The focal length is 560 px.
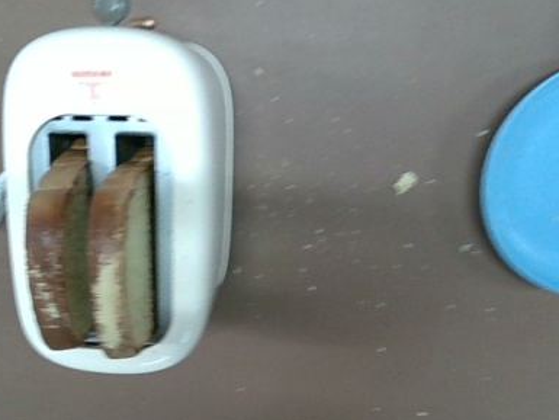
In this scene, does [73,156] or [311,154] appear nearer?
[73,156]

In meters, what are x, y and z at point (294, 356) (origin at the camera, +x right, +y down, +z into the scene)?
(0.013, 0.140, 0.534)

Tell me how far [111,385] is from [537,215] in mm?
422

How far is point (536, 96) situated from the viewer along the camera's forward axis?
477 millimetres

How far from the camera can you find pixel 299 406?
545 millimetres

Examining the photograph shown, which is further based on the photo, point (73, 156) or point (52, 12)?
point (52, 12)

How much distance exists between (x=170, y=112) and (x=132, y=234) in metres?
0.077

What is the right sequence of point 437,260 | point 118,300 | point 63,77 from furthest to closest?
point 437,260
point 63,77
point 118,300

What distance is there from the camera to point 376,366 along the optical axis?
53.8cm

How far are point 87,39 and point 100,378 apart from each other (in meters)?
0.349

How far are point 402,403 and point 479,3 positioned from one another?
0.359 metres

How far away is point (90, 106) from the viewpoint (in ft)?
1.060

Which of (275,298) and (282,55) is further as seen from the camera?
(275,298)

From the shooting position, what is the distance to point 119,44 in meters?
0.320

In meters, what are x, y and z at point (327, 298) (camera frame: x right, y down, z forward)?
(0.043, 0.082, 0.523)

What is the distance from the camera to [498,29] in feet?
1.575

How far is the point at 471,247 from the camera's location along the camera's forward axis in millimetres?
517

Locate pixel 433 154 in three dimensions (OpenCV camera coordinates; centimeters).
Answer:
(13.0, -4.6, 49.9)

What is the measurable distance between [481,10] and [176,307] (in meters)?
0.340

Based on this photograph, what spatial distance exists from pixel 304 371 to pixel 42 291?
1.041 ft

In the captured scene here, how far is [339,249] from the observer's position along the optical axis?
1.685ft

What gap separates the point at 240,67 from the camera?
480 mm

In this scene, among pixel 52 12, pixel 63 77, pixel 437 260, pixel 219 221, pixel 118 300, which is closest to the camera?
pixel 118 300
